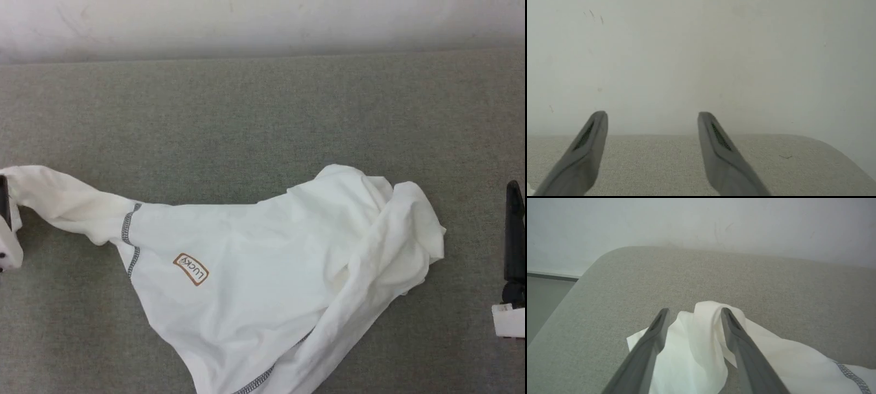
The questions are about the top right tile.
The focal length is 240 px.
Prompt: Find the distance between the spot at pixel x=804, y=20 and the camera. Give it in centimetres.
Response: 48.8 cm

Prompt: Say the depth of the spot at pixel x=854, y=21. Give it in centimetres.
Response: 50.2 cm

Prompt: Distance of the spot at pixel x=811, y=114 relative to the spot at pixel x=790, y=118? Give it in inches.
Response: 1.8 in

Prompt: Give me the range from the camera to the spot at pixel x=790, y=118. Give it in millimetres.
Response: 580 mm

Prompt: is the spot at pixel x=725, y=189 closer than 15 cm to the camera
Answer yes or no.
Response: Yes

